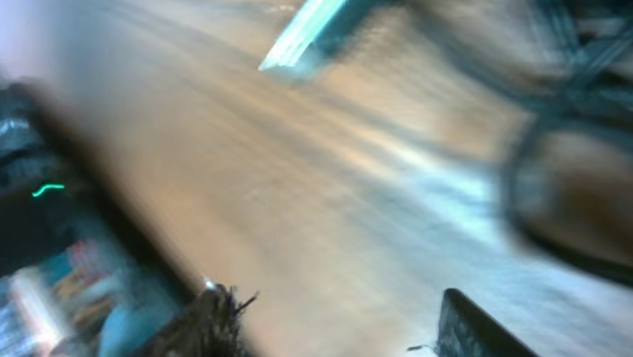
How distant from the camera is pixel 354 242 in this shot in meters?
0.147

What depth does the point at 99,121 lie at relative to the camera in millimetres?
294

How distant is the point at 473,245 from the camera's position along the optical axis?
0.364 ft

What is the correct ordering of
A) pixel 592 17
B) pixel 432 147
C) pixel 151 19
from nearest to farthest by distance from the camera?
pixel 592 17
pixel 432 147
pixel 151 19

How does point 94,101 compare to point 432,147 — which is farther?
point 94,101

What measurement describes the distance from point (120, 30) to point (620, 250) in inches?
9.30

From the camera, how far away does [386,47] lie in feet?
0.347

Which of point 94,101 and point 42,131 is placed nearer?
point 94,101

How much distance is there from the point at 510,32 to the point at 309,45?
6.3 centimetres

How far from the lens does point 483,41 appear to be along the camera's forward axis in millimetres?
88

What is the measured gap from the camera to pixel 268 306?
21.6cm

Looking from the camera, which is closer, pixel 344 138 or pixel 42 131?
pixel 344 138

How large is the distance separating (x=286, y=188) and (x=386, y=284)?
5.4 cm

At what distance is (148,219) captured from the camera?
298 millimetres

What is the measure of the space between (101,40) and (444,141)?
0.220 m

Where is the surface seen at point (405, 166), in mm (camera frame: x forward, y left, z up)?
(117, -26, 4)

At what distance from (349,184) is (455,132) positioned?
45 millimetres

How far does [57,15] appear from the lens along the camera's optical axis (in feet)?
0.895

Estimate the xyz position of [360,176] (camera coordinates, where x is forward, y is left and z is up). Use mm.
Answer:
(132, -15, 1)

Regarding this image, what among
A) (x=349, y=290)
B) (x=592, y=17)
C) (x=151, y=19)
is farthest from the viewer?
(x=151, y=19)

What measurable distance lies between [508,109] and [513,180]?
0.059 feet

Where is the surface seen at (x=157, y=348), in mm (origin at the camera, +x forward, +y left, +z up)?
(67, 25, -27)

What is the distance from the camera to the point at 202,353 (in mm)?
78
